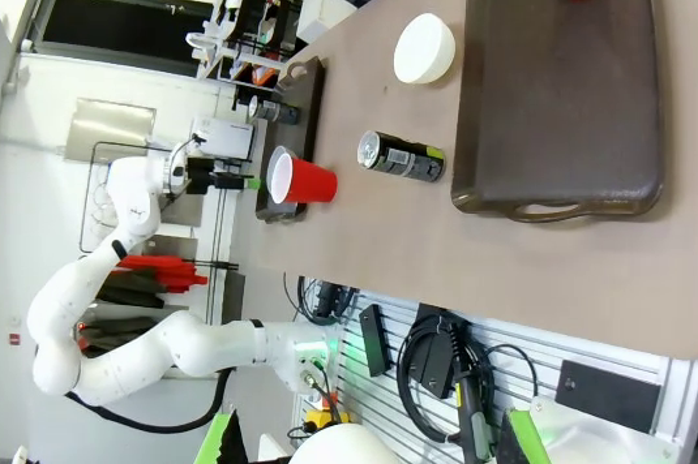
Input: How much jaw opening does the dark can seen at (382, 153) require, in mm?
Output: ~48 millimeters
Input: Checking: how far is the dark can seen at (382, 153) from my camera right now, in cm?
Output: ~58.7 centimeters
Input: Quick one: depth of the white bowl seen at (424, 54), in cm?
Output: ~61.5 centimeters
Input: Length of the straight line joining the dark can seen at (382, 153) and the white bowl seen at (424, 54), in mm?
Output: ~175 millimeters
